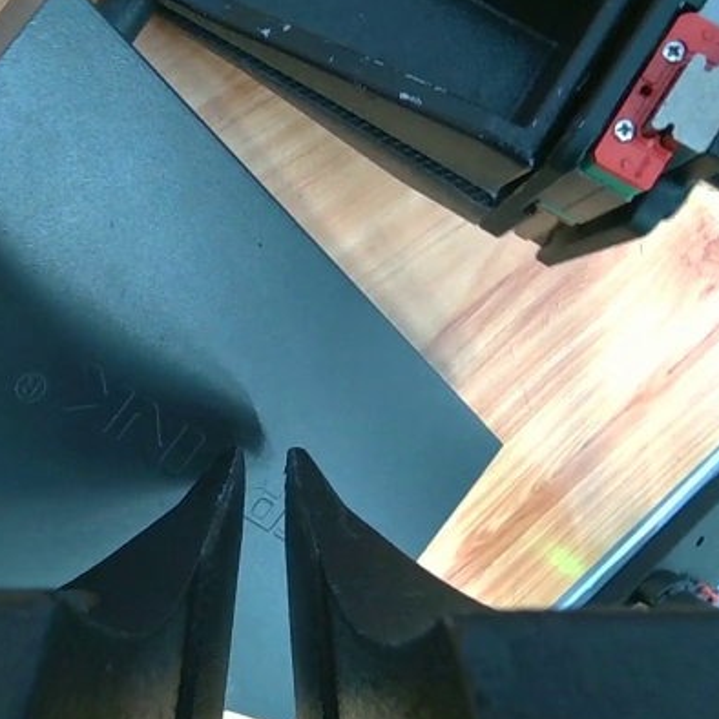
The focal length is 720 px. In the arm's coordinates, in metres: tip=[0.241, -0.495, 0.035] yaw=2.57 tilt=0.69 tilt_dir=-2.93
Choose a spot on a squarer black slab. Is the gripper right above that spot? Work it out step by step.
Squarer black slab: pixel (79, 307)
Spot straight below the gripper: (246, 453)
Offset right in the picture ~ -0.034 m
Offset up in the picture ~ 0.038 m
Picture right, in the arm's axes = (cos(yaw), sin(yaw)) = (cos(2.57), sin(2.57)) = (-0.841, 0.541)
Picture up, in the arm's axes = (-sin(yaw), cos(yaw)) = (-0.541, -0.841)
Move = offset right * picture right + offset up * picture up = -0.034 * (-0.841, 0.541) + 0.038 * (-0.541, -0.841) = (0.008, -0.050) m
New position = tip + move = (0.241, -0.495) + (0.008, -0.050) = (0.249, -0.545) m
Length of the move = sqrt(0.008**2 + (-0.050)**2) = 0.051 m
Lined up (within 0.02 m)? 0.051 >= 0.02, so no
